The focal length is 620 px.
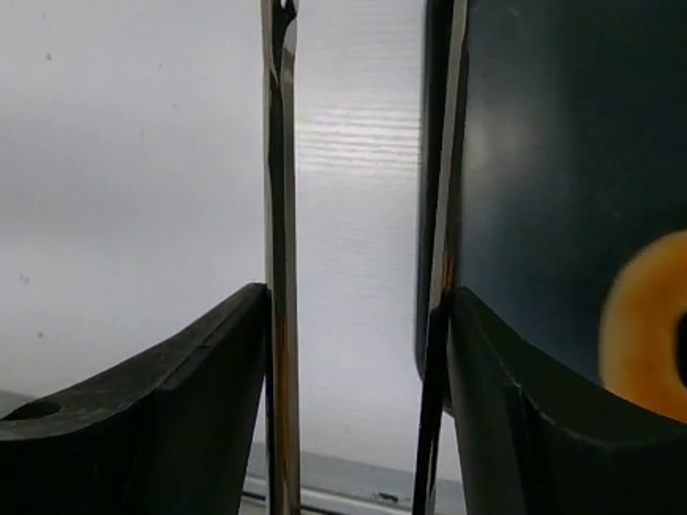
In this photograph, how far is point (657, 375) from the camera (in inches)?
10.11

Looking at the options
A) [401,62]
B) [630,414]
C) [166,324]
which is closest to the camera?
[630,414]

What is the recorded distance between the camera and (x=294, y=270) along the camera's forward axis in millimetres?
359

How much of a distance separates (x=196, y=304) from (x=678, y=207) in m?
0.275

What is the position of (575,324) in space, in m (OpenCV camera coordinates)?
(0.115, 0.033, 0.302)

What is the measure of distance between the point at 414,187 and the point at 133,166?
18.5 centimetres

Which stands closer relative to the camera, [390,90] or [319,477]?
[390,90]

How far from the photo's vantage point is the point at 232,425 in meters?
0.119

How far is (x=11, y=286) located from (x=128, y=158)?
13.9cm

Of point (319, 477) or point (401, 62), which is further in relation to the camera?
point (319, 477)

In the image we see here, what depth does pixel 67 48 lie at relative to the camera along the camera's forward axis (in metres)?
0.407

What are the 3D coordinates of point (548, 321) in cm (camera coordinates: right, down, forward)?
(10.3, 3.2, 30.6)

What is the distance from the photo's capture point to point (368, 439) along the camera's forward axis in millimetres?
355

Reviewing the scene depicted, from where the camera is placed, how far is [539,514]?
63 millimetres

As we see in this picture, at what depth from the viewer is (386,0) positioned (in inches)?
12.64

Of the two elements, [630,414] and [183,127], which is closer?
[630,414]

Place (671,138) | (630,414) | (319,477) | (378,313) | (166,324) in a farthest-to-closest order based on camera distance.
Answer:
(166,324) → (319,477) → (378,313) → (671,138) → (630,414)

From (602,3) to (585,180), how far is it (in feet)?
0.275

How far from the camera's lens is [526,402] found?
79 millimetres

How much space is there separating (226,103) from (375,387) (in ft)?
0.608

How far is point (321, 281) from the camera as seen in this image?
0.354 metres

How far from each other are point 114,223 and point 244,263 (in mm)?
99

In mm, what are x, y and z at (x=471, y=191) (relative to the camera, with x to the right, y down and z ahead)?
(66, -34, 314)
